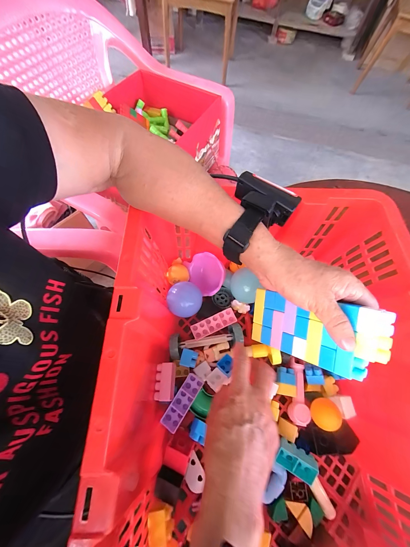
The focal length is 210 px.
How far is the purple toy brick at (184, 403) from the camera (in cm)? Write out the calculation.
Edges: (198, 377), (166, 430)
True size: about 8.7 cm
Size in pixels = sqrt((198 - 166)^2 + (430 - 377)^2) = 62 px
Depth = focal length * true size / size in pixels = 210 * 8.7 / 62 = 29.5 cm
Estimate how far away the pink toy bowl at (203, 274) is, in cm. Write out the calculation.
Edges: (192, 257), (220, 287)
True size: about 7.2 cm
Size in pixels = sqrt((220 - 192)^2 + (287 - 257)^2) = 41 px
Depth = focal length * true size / size in pixels = 210 * 7.2 / 41 = 36.9 cm
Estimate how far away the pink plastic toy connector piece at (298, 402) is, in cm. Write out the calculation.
Edges: (292, 358), (301, 427)
True size: about 10.2 cm
Size in pixels = sqrt((301 - 292)^2 + (427 - 358)^2) = 70 px
Depth = focal length * true size / size in pixels = 210 * 10.2 / 70 = 30.6 cm
